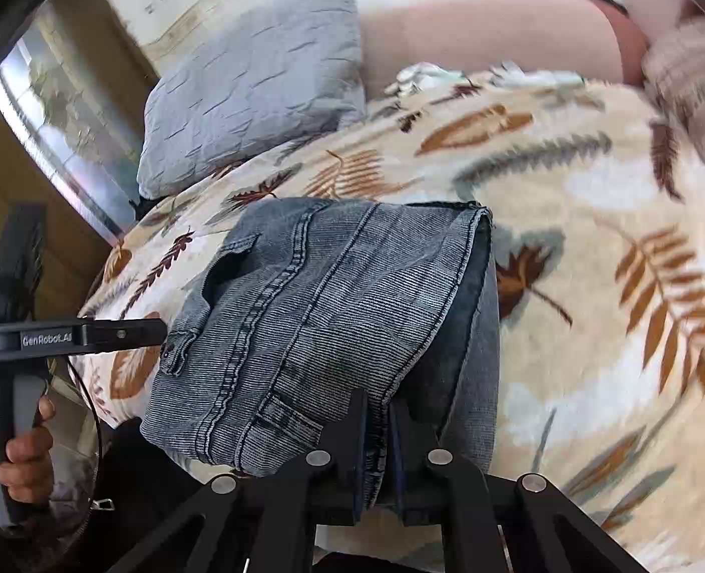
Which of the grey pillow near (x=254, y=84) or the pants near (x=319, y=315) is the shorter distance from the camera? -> Of the grey pillow near (x=254, y=84) and the pants near (x=319, y=315), the one in front from the camera's view is the pants.
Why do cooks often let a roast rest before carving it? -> Resting helps the meat keep more of its juices when it is cut.
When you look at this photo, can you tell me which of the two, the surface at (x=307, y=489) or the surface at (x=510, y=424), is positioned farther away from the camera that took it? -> Given the surface at (x=307, y=489) and the surface at (x=510, y=424), the farther one from the lens is the surface at (x=510, y=424).
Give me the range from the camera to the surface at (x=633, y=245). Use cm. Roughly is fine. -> In this image, the depth of the surface at (x=633, y=245) is roughly 16 centimetres.
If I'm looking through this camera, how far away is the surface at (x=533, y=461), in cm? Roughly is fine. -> The surface at (x=533, y=461) sits 12 centimetres from the camera.
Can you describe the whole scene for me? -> A folded grey denim garment lies on a cream bedspread printed with brown, rust and grey leaves, with black gripper jaws at its near edge. Behind it are a textured grey pillow and some pinkish cushions. On the left, a hand holds another dark device labelled GenRobot.AI.
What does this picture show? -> A dark gripper is at a folded piece of grey denim clothing lying on a bed with a leaf-patterned cover.
